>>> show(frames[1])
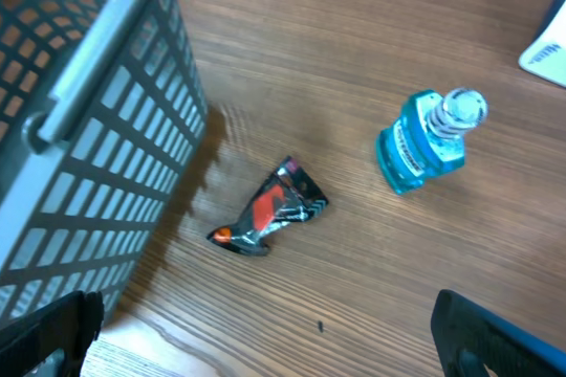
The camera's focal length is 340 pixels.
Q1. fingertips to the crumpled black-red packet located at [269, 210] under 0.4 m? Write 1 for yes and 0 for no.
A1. 1

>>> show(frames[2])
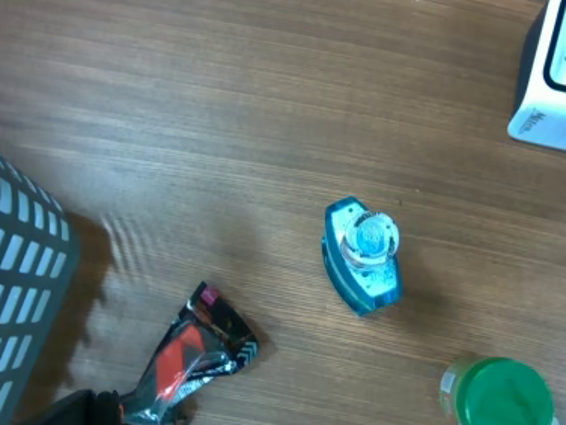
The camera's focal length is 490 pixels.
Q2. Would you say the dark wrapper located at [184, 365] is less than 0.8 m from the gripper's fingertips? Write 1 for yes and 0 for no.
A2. 1

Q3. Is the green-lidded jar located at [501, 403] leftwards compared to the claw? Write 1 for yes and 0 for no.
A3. 0

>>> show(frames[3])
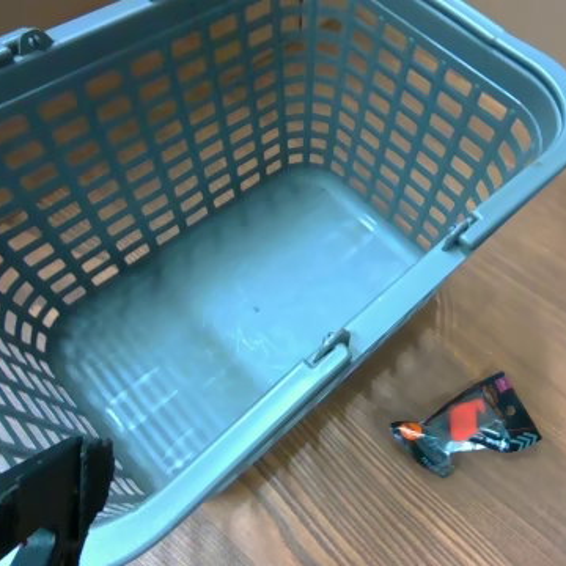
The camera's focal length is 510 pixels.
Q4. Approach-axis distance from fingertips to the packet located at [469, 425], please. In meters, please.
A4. 0.304 m

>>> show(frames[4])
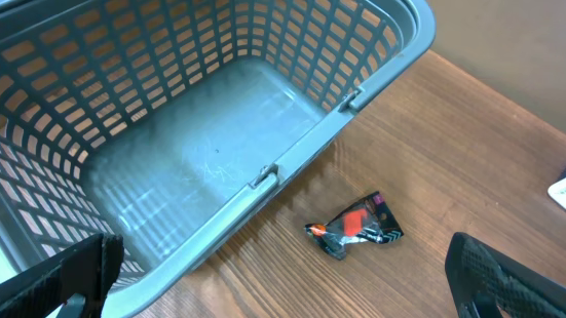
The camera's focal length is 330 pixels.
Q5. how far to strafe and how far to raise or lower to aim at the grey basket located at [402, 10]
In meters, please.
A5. Right 0.131 m / up 0.035 m

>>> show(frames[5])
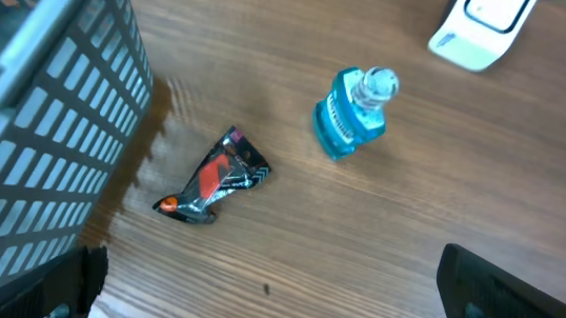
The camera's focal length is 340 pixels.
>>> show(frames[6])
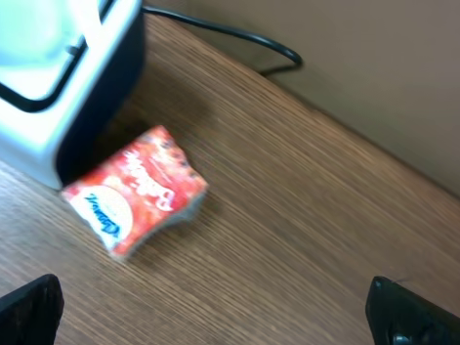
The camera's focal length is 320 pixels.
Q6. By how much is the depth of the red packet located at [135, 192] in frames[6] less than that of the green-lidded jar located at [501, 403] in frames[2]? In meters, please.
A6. 0.173 m

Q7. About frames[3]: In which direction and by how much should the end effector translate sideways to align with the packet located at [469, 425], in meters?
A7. Right 0.108 m

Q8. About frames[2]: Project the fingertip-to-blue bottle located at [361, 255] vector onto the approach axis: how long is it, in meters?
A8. 0.171 m

